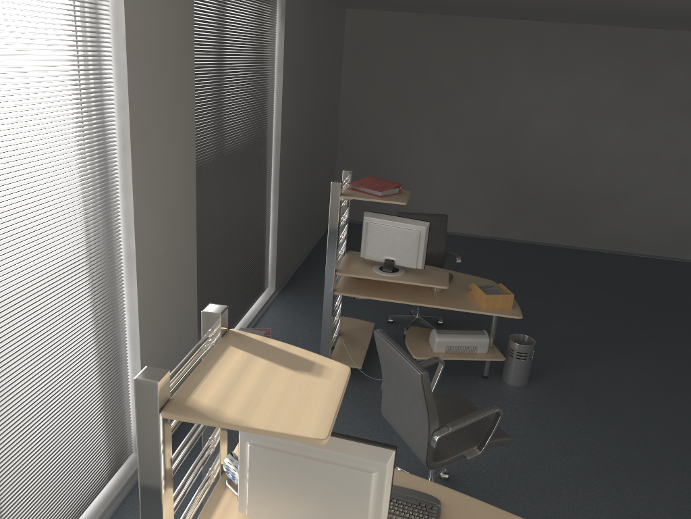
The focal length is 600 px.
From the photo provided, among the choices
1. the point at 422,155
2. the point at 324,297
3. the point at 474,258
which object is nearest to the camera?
the point at 324,297

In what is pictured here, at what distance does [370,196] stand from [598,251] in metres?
5.51

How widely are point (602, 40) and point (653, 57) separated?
0.68 metres

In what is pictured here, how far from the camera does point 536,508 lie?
3.51m

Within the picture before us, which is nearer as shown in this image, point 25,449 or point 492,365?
point 25,449

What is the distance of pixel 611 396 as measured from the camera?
4.78m

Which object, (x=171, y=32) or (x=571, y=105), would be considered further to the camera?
(x=571, y=105)

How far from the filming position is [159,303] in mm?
3545

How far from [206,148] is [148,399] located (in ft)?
9.13

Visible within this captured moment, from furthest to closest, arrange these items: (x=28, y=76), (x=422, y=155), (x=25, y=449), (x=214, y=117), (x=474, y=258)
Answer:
1. (x=422, y=155)
2. (x=474, y=258)
3. (x=214, y=117)
4. (x=25, y=449)
5. (x=28, y=76)

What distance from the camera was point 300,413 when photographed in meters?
1.69

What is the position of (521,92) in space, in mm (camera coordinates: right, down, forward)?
(2382, -2263, 8110)

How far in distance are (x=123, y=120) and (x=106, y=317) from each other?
100cm

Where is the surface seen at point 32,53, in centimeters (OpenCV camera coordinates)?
(-130, -85, 248)

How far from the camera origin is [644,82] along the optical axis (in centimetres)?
781

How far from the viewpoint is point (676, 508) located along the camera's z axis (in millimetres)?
3598

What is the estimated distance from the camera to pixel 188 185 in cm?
374

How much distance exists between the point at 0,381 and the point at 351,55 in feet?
22.9

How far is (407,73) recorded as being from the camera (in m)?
8.29

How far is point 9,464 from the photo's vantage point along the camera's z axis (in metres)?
2.47

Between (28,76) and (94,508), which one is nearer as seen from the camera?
(28,76)

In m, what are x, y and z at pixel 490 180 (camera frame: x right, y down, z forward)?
(2.07, -1.13, 8.55)

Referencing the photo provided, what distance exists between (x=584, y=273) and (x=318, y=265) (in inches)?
134
